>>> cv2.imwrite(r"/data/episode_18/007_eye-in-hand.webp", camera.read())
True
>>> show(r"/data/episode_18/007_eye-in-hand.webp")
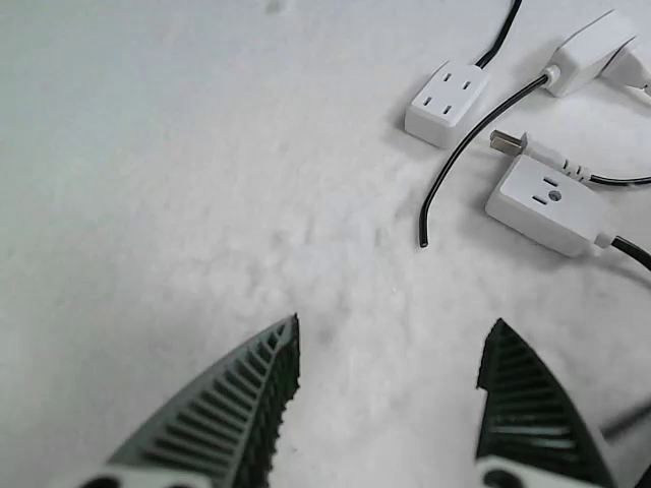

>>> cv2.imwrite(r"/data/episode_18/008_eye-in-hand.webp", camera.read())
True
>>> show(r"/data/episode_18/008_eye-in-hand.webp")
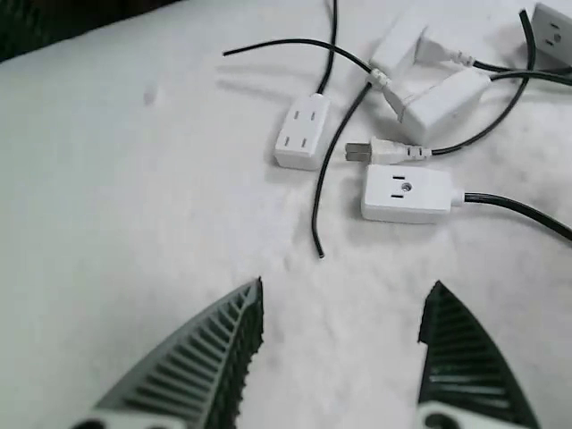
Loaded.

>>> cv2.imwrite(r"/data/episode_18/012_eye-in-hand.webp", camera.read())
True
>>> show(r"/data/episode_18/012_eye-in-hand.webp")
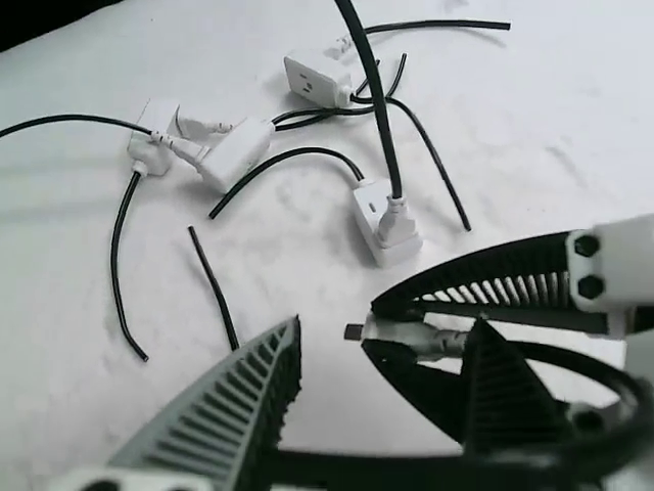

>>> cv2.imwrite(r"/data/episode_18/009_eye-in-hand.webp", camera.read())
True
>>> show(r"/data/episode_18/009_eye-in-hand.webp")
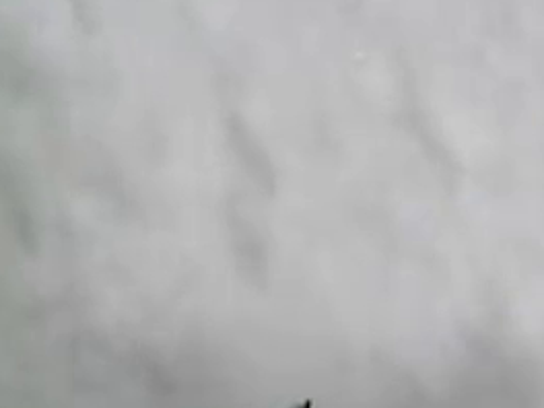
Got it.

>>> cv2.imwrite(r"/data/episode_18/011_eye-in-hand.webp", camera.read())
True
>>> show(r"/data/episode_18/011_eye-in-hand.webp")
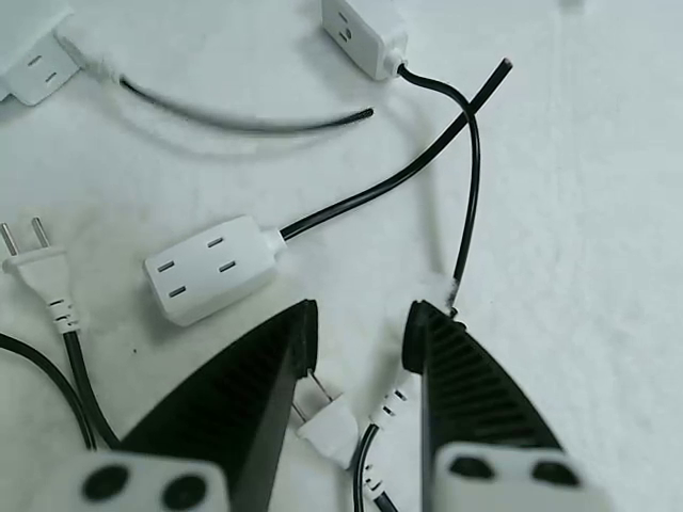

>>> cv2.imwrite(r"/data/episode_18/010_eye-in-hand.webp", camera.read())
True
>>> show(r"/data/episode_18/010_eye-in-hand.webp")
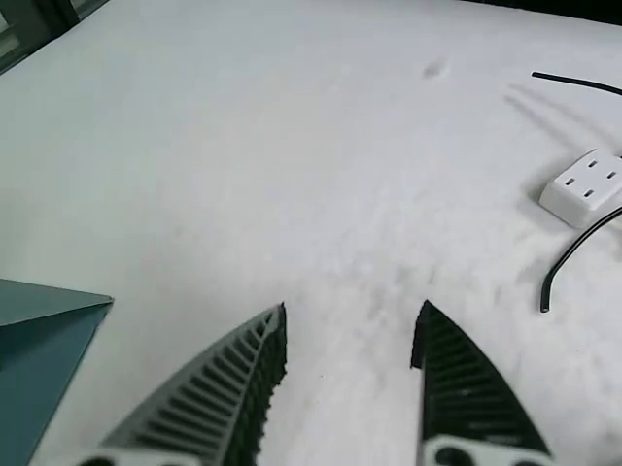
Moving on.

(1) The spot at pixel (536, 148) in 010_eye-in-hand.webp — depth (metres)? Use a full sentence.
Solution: The spot at pixel (536, 148) in 010_eye-in-hand.webp is at a depth of 0.293 m.
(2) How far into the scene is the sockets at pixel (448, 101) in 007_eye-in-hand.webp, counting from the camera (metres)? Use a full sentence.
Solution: Relative to the camera, the sockets at pixel (448, 101) in 007_eye-in-hand.webp sits at a depth of 0.246 m.
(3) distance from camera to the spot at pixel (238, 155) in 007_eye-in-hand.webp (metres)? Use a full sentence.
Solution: Seen from the camera, the spot at pixel (238, 155) in 007_eye-in-hand.webp lies at a depth of 0.263 m.
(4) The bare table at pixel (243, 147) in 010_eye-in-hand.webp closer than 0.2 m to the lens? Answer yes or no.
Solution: No.
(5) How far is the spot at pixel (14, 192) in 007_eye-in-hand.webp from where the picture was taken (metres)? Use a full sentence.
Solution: Looking through the camera, the spot at pixel (14, 192) in 007_eye-in-hand.webp is about 0.261 m away.
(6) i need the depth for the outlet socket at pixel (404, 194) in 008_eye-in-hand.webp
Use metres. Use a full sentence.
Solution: The estimated depth of the outlet socket at pixel (404, 194) in 008_eye-in-hand.webp from the camera is 0.229 m.
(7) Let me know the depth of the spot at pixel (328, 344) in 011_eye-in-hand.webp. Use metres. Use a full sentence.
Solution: Measured from the camera, the spot at pixel (328, 344) in 011_eye-in-hand.webp is 0.201 m away.
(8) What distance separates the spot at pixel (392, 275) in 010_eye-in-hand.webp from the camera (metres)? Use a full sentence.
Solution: The spot at pixel (392, 275) in 010_eye-in-hand.webp is at a depth of 0.246 m.
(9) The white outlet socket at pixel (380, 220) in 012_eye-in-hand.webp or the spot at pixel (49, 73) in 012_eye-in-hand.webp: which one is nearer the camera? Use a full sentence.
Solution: Of the white outlet socket at pixel (380, 220) in 012_eye-in-hand.webp and the spot at pixel (49, 73) in 012_eye-in-hand.webp, the shallower in depth is the white outlet socket at pixel (380, 220) in 012_eye-in-hand.webp.
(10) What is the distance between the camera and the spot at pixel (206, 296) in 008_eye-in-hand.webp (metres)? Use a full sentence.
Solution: The camera is separated from the spot at pixel (206, 296) in 008_eye-in-hand.webp by 0.255 m.
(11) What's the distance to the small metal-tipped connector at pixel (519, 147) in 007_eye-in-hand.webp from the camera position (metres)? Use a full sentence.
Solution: The range from the camera to the small metal-tipped connector at pixel (519, 147) in 007_eye-in-hand.webp is 0.237 m.
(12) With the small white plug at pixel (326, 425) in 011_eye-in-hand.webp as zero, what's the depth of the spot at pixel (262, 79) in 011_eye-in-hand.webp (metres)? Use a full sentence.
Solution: The range offset of the spot at pixel (262, 79) in 011_eye-in-hand.webp beyond the small white plug at pixel (326, 425) in 011_eye-in-hand.webp is 0.065 m.
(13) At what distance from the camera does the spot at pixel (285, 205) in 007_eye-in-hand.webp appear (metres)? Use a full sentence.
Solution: As far as I can tell, the spot at pixel (285, 205) in 007_eye-in-hand.webp is 0.244 m from the camera.
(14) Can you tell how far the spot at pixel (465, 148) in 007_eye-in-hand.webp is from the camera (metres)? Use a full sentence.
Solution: In camera coordinates, the spot at pixel (465, 148) in 007_eye-in-hand.webp has a depth of 0.255 m.
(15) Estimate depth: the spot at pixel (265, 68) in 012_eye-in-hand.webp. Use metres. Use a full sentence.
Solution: Looking through the camera, the spot at pixel (265, 68) in 012_eye-in-hand.webp is about 0.356 m away.
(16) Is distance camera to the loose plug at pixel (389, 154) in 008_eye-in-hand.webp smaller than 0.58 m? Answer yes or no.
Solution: Yes.
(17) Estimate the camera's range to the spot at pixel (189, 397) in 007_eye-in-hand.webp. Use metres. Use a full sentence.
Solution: The range from the camera to the spot at pixel (189, 397) in 007_eye-in-hand.webp is 0.090 m.
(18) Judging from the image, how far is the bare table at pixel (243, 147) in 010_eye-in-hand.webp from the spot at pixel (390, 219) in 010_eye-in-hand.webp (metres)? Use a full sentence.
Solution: The direct distance between the bare table at pixel (243, 147) in 010_eye-in-hand.webp and the spot at pixel (390, 219) in 010_eye-in-hand.webp works out to 0.120 m.
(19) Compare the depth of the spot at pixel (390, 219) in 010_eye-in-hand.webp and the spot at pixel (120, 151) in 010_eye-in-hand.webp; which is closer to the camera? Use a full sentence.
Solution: Of the spot at pixel (390, 219) in 010_eye-in-hand.webp and the spot at pixel (120, 151) in 010_eye-in-hand.webp, the lower depth value goes to the spot at pixel (390, 219) in 010_eye-in-hand.webp.
